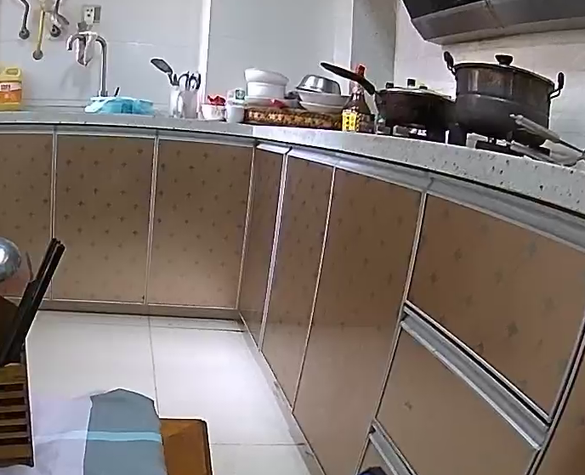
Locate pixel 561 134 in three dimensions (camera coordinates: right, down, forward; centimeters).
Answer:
(72.4, -29.0, 123.9)

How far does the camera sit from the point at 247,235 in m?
2.040

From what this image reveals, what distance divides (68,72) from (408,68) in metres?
1.462

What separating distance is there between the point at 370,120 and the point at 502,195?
3.907 ft

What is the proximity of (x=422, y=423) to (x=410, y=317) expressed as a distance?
18.1 centimetres

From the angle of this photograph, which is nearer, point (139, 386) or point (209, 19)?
point (139, 386)

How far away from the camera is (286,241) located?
1.582m

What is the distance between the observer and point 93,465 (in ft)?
1.533

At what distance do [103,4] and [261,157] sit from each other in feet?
3.505

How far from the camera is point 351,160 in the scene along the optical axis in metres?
1.180

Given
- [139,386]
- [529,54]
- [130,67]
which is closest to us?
[529,54]

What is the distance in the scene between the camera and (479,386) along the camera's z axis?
2.273 ft

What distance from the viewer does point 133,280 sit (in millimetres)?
1976

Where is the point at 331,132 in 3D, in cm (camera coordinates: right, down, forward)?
(10.1, -25.1, 124.8)

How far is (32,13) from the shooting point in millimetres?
2051

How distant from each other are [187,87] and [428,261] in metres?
1.518

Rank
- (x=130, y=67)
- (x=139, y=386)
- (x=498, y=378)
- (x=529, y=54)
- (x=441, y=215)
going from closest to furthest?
(x=498, y=378), (x=441, y=215), (x=529, y=54), (x=139, y=386), (x=130, y=67)

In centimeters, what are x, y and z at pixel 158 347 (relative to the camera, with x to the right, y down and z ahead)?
(-46.6, 38.3, 176.6)

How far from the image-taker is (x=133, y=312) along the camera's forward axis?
2.006 meters

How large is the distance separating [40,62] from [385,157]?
72.02 inches

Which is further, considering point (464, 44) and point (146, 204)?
point (146, 204)

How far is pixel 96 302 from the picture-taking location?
1957 millimetres

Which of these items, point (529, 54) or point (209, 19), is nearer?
point (529, 54)
